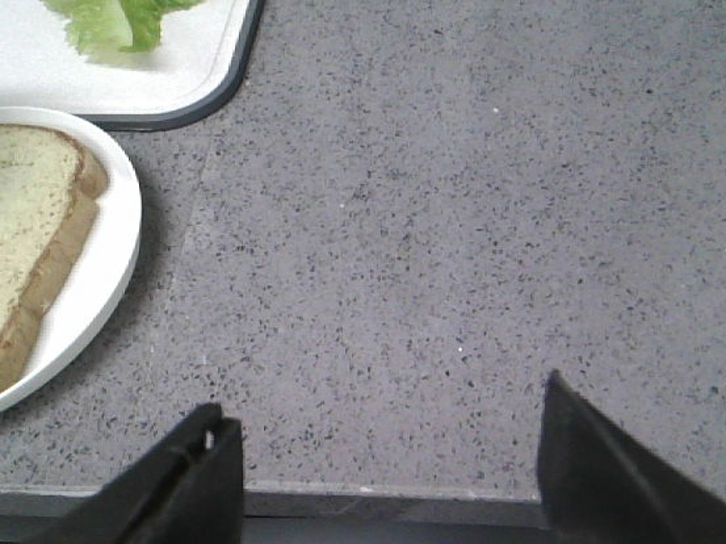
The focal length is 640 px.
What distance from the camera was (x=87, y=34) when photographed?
0.385 m

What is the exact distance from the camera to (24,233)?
29.8 cm

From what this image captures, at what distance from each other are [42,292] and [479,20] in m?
0.287

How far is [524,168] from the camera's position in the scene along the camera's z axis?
32.6 centimetres

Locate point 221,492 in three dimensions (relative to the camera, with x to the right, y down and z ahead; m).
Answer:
(-0.022, 0.035, 0.103)

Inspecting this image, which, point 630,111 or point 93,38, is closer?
point 630,111

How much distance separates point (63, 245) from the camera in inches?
11.77

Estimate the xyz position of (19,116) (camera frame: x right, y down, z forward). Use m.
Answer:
(-0.179, -0.081, 0.343)

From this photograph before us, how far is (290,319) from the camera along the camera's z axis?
0.288 metres

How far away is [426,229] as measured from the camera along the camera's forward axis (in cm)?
31.0

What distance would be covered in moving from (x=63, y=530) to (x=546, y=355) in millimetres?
223

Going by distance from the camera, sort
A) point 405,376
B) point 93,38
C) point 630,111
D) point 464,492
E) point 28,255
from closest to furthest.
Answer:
point 464,492 → point 405,376 → point 28,255 → point 630,111 → point 93,38

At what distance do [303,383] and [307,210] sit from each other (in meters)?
0.092

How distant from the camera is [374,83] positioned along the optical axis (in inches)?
14.60

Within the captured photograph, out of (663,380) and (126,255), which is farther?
(126,255)

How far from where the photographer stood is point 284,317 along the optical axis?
11.40 inches

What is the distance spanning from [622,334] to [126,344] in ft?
0.701

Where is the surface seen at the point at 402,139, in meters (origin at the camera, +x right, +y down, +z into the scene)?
(0.021, -0.070, 0.344)

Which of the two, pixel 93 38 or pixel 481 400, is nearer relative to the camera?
pixel 481 400

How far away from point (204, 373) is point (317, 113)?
16.1 centimetres

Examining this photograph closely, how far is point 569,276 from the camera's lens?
289 mm

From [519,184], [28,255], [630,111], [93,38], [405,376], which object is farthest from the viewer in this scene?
[93,38]

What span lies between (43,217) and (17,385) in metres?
0.084
